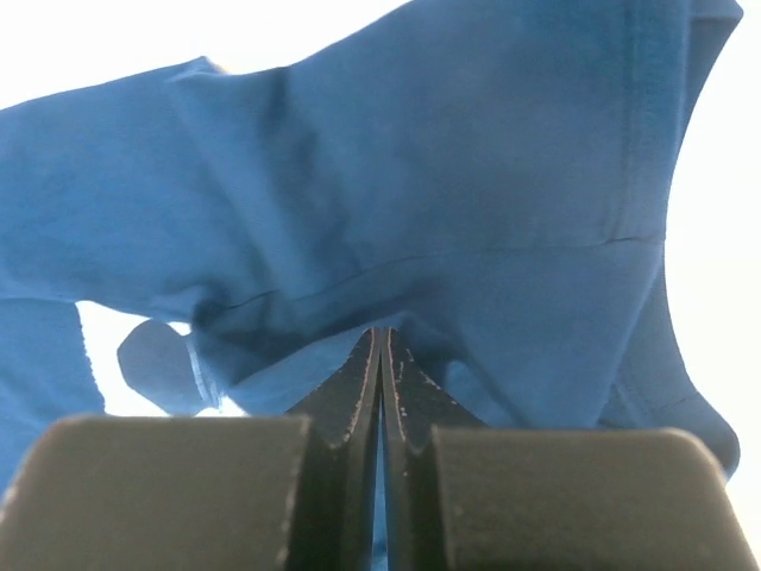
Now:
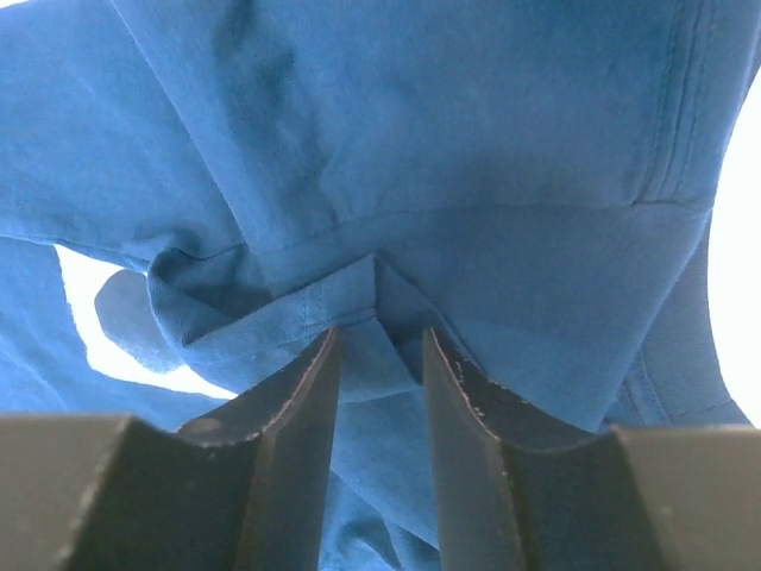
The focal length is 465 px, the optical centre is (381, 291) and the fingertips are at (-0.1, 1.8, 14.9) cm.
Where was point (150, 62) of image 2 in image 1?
[200, 143]
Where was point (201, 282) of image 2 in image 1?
[235, 327]
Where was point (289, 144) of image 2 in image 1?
[317, 206]
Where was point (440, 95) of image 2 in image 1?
[445, 160]
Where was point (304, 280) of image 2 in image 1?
[334, 320]
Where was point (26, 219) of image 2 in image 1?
[52, 279]
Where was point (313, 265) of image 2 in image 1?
[341, 307]
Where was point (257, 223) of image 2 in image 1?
[293, 273]
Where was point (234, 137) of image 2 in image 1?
[275, 202]
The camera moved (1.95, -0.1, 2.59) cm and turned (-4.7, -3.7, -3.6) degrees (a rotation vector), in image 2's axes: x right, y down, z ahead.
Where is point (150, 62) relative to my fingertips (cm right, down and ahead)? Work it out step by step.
In image 1: (200, 143)
Lens distortion: small
With the camera's turn undone = (200, 143) rotated by (4.7, 3.7, 3.6) degrees = (240, 93)
Parallax in x = 240 − 150 = 90 px
Pixels from centre = 240 − 381 = -141 px
Depth = (focal length × move right − pixels from centre × move ahead) ÷ parallax = (465 × 1.95 − (-141) × 2.59) ÷ 90 = (906.75 − (-365.19)) ÷ 90 = 1271.94 ÷ 90 = 14.1 cm
Right of the camera = (x − centre x) × depth ÷ focal length = (150 − 381) × 14.1 ÷ 465 = -7.0 cm
Down from the camera = (y − centre y) × depth ÷ focal length = (62 − 291) × 14.1 ÷ 465 = -6.9 cm
Offset = (right, down, depth) − fingertips = (-7.0, -6.9, 14.1) − (-0.1, 1.8, 14.9) = (-6.9, -8.7, -0.8) cm
Is that point where the fingertips would close? no
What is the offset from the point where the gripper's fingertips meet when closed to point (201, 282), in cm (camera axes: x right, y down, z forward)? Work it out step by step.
In image 1: (235, 327)
Lens distortion: small
With the camera's turn undone = (235, 327) rotated by (4.7, 3.7, 3.6) degrees = (267, 280)
Parallax in x = 267 − 201 = 66 px
Pixels from centre = 267 − 381 = -114 px
Depth = (focal length × move right − pixels from centre × move ahead) ÷ parallax = (465 × 1.95 − (-114) × 2.59) ÷ 66 = (906.75 − (-295.26)) ÷ 66 = 1202.01 ÷ 66 = 18.2 cm
Right of the camera = (x − centre x) × depth ÷ focal length = (201 − 381) × 18.2 ÷ 465 = -7.0 cm
Down from the camera = (y − centre y) × depth ÷ focal length = (282 − 291) × 18.2 ÷ 465 = -0.4 cm
Offset = (right, down, depth) − fingertips = (-7.0, -0.4, 18.2) − (-0.1, 1.8, 14.9) = (-6.9, -2.2, 3.3) cm
Is that point where the fingertips would close? no
